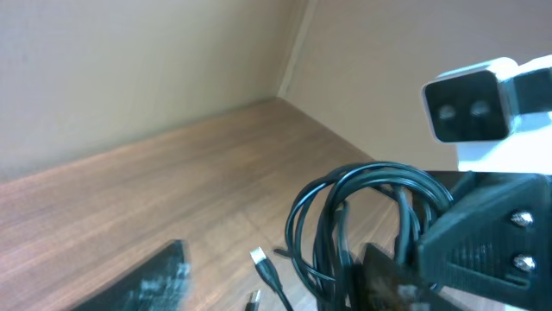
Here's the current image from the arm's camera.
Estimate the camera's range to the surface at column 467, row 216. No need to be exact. 5 inches from the camera.
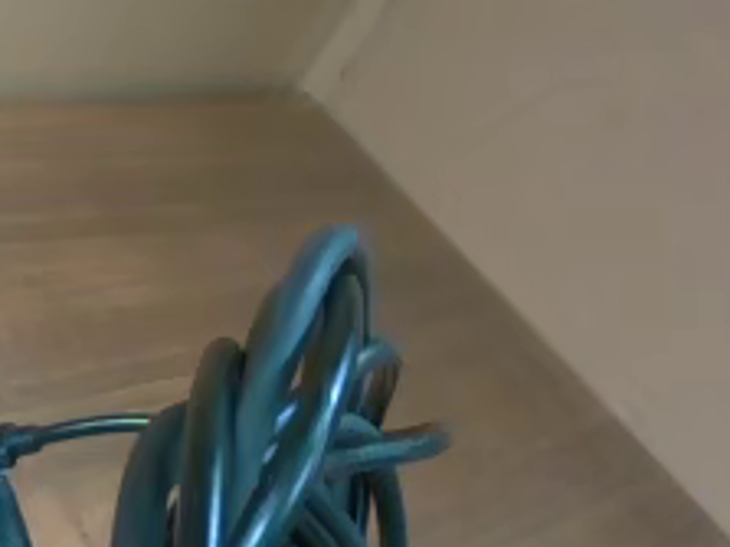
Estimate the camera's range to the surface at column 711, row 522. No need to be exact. 33 inches from the camera.
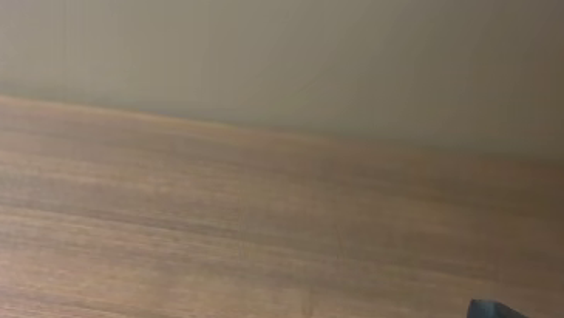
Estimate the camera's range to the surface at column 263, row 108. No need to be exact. 26 inches from the camera.
